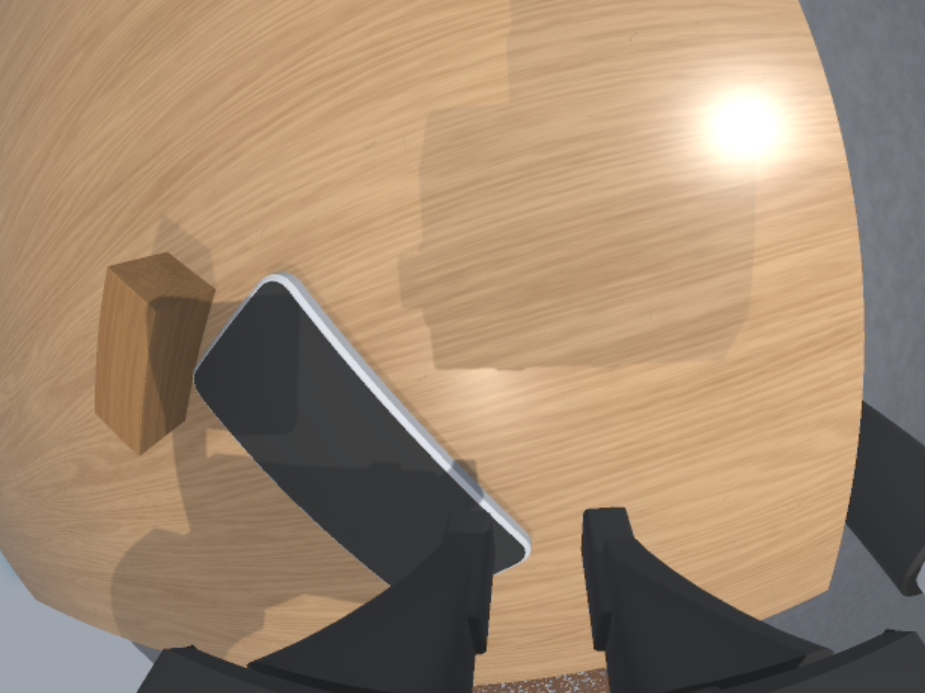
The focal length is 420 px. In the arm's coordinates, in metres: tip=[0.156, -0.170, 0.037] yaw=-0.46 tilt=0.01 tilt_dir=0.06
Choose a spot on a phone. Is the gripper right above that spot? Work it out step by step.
Phone: at (338, 434)
Spot straight below the gripper: (533, 414)
Offset right in the picture ~ -0.069 m
Offset up in the picture ~ -0.004 m
Picture right, in the arm's axes = (cos(yaw), sin(yaw)) = (cos(-0.46), sin(-0.46)) = (0.896, -0.444)
Picture up, in the arm's axes = (-sin(yaw), cos(yaw)) = (0.444, 0.896)
Move = offset right * picture right + offset up * picture up = -0.069 * (0.896, -0.444) + (-0.004) * (0.444, 0.896) = (-0.064, 0.027) m
Goal = tip + move = (0.156, -0.170) + (-0.064, 0.027) = (0.092, -0.143) m
Length of the move = sqrt((-0.064)**2 + 0.027**2) = 0.069 m
Lined up (within 0.02 m)? 0.069 >= 0.02, so no
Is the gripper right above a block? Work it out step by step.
Block: at (148, 347)
Spot straight below the gripper: (533, 414)
Offset right in the picture ~ -0.126 m
Offset up in the picture ~ 0.039 m
Picture right, in the arm's axes = (cos(yaw), sin(yaw)) = (cos(-0.46), sin(-0.46)) = (0.896, -0.444)
Picture up, in the arm's axes = (-sin(yaw), cos(yaw)) = (0.444, 0.896)
Move = offset right * picture right + offset up * picture up = -0.126 * (0.896, -0.444) + 0.039 * (0.444, 0.896) = (-0.096, 0.091) m
Goal = tip + move = (0.156, -0.170) + (-0.096, 0.091) = (0.060, -0.079) m
Length of the move = sqrt((-0.096)**2 + 0.091**2) = 0.132 m
Lined up (within 0.02 m)? 0.132 >= 0.02, so no
